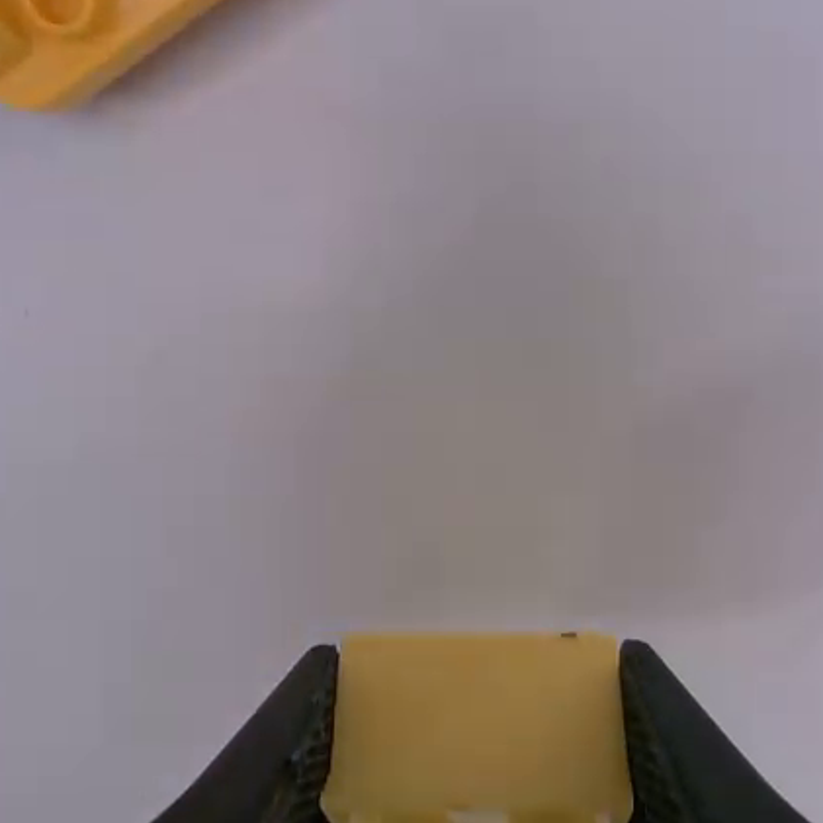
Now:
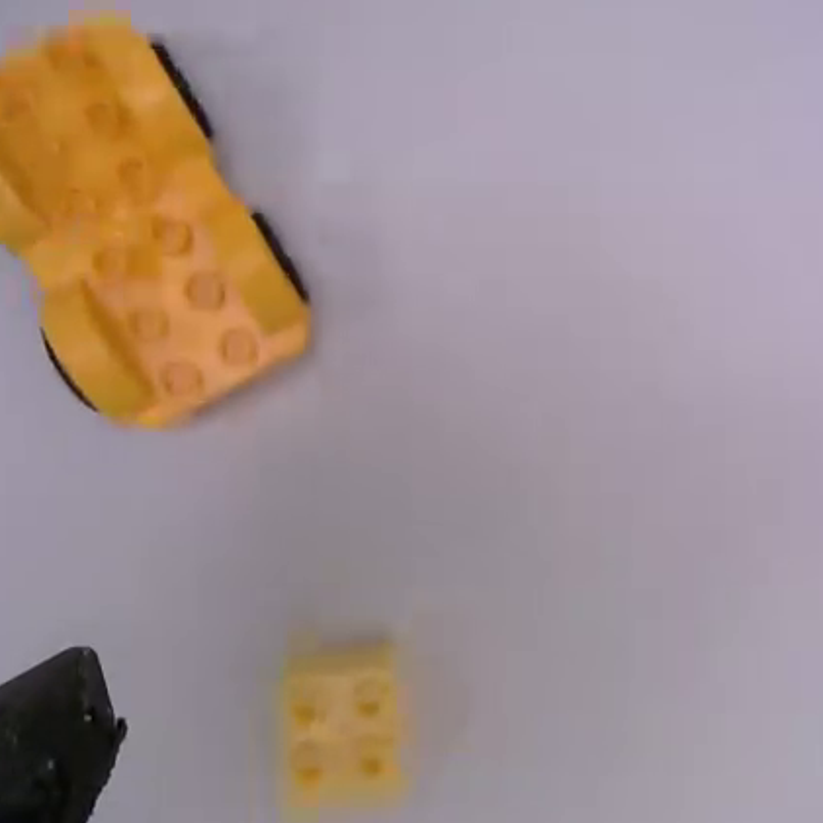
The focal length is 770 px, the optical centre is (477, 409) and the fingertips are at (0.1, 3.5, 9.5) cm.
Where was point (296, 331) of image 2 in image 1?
out of view
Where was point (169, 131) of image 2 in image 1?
out of view
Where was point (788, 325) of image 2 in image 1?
out of view
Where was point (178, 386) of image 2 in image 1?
[70, 13]
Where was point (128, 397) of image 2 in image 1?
out of view
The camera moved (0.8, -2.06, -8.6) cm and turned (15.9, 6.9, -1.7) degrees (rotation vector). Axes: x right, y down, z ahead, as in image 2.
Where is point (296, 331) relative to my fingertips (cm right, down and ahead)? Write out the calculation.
Same point in image 1: out of view, so can't triangulate
Estimated depth ~ 19.1 cm
Right of the camera = (x - centre x) * depth / focal length = (296 - 477) * 19.1 / 770 = -4.5 cm
Down from the camera = (y - centre y) * depth / focal length = (331 - 409) * 19.1 / 770 = -1.9 cm
Offset = (right, down, depth) - fingertips = (-4.5, -1.9, 19.1) - (0.1, 3.5, 9.5) = (-4.6, -5.4, 9.6) cm
Between the fingers? no
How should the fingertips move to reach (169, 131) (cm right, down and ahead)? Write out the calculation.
Same point in image 1: out of view, so can't triangulate
Estimated depth ~ 18.3 cm
Right of the camera = (x - centre x) * depth / focal length = (169 - 477) * 18.3 / 770 = -7.3 cm
Down from the camera = (y - centre y) * depth / focal length = (131 - 409) * 18.3 / 770 = -6.6 cm
Offset = (right, down, depth) - fingertips = (-7.3, -6.6, 18.3) - (0.1, 3.5, 9.5) = (-7.4, -10.1, 8.8) cm
Between the fingers? no
